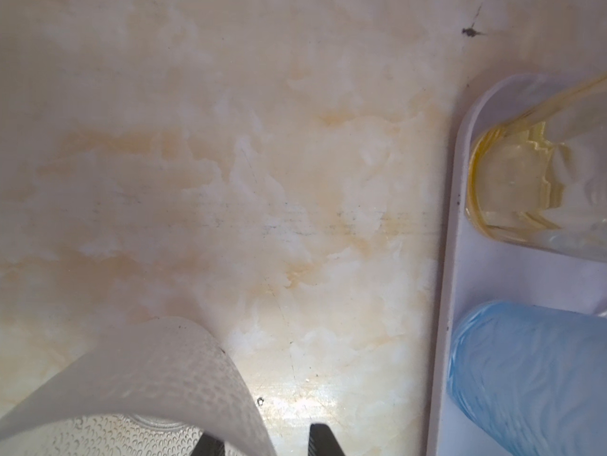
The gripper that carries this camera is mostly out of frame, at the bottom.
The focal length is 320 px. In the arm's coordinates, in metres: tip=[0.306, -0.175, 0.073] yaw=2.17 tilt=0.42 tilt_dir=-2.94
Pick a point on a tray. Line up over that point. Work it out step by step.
Tray: pixel (490, 270)
Going straight down, the gripper lands at: (238, 363)
Gap right in the picture ≈ 0.139 m
Gap up in the picture ≈ 0.042 m
Picture right, in the arm's axes = (cos(yaw), sin(yaw)) = (cos(2.17), sin(2.17)) = (-0.564, 0.826)
Picture up, in the arm's axes = (-sin(yaw), cos(yaw)) = (-0.826, -0.564)
Move = gap right × picture right + gap up × picture up = 0.139 × (-0.564, 0.826) + 0.042 × (-0.826, -0.564) = (-0.113, 0.091) m
New position = tip + move = (0.306, -0.175) + (-0.113, 0.091) = (0.193, -0.084) m
Length of the move = √((-0.113)² + 0.091²) = 0.145 m
Lined up already (within 0.02 m)? 0.145 ≥ 0.02, so no
